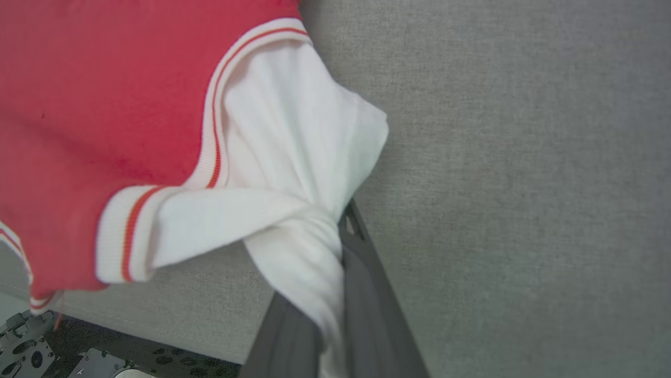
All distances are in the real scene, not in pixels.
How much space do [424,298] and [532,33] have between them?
158 mm

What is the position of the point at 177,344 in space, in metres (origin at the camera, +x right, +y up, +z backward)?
(-0.092, -0.091, -0.152)

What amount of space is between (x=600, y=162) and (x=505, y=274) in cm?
7.4

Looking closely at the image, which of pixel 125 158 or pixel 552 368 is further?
pixel 125 158

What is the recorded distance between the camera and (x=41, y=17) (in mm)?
191

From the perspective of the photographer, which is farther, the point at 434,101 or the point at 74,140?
the point at 74,140

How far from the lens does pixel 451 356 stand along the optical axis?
134 mm

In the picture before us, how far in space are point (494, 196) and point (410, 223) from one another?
4.4cm

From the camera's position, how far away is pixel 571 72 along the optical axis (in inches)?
5.53

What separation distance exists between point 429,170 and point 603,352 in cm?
12.1

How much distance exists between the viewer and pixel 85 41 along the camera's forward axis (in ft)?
0.60

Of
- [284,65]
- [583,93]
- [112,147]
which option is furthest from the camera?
[112,147]

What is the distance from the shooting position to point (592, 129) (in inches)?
5.30

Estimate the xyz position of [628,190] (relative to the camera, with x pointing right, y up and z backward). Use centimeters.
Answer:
(14.5, -0.1, -12.8)

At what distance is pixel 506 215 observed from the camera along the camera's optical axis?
13.5cm

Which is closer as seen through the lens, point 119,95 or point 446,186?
point 446,186

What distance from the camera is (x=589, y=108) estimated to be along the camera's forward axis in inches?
5.37

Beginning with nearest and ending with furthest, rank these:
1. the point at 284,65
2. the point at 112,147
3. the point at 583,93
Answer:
the point at 284,65 < the point at 583,93 < the point at 112,147

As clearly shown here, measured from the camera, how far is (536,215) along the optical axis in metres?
0.13

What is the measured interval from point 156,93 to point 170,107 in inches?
0.65

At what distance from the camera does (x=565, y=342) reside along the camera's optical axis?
126 millimetres

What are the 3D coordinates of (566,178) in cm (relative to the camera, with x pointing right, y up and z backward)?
(11.6, 0.5, -13.3)

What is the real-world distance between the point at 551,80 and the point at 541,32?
31 millimetres
